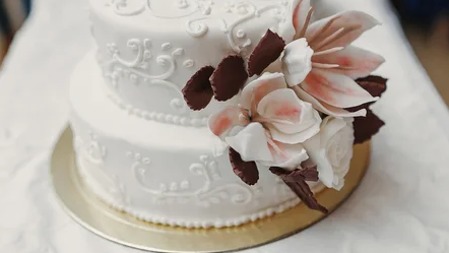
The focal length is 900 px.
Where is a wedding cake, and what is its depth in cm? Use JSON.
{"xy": [216, 85], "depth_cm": 74.0}
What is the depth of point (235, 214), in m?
0.828
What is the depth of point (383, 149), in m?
0.928
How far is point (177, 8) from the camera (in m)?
0.791
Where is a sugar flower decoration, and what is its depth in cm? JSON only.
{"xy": [328, 58], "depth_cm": 76.8}
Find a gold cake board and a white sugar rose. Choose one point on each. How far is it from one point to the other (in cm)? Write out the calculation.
Gold cake board: at (179, 235), depth ≈ 82.4 cm
White sugar rose: at (332, 150), depth ≈ 76.3 cm
Offset in the image plane ≈ 15.5 cm
Depth offset = 82.4 - 76.3 = 6.1 cm
Total distance = √(offset in the image plane² + depth offset²) = √(15.5² + 6.1²) = 16.7 cm
